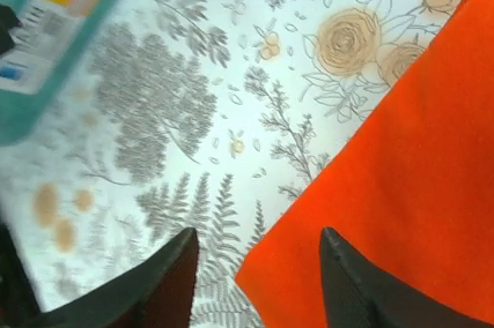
1. The orange-red cloth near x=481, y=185 sits on which side of the fingers, left or right?
right
2. Is the orange-red cloth still farther away than 0.6 in along the line the tool tip is pointing? Return a boolean.
true
